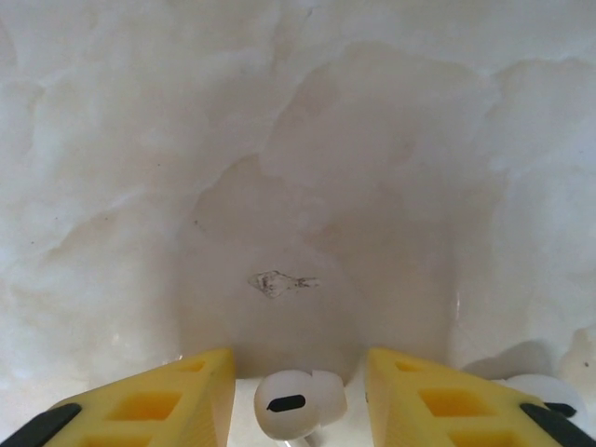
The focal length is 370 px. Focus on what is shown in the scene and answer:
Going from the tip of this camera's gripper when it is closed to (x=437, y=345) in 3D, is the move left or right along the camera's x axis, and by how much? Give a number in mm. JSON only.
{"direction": "right", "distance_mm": 34}

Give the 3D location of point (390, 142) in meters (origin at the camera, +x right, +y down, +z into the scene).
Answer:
(0.020, -0.018, 0.078)

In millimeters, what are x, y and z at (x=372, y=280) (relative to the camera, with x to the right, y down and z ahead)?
(17, 13, 87)

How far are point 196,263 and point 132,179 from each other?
0.02 meters

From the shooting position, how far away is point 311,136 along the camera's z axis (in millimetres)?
79

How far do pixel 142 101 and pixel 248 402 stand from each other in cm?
7.9

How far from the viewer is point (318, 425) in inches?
3.39

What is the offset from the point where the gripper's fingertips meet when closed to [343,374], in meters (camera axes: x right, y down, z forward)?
(0.011, 0.003, 0.001)

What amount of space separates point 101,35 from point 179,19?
17 millimetres

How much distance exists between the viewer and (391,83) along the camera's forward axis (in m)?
0.07

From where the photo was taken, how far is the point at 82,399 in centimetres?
6.6

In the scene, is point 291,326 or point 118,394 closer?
point 118,394

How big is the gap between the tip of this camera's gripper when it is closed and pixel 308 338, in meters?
0.008

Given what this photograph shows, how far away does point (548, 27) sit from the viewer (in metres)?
0.07

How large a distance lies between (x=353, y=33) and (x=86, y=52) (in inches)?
2.21

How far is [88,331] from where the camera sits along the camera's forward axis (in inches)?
3.72

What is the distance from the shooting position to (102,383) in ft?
0.32

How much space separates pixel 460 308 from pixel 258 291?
4.9 cm

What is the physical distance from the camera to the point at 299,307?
0.294 feet

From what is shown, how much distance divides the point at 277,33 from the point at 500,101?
48 millimetres

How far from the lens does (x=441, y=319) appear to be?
88 millimetres

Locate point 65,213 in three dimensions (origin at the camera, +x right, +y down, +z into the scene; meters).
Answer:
(-0.055, -0.003, 0.086)
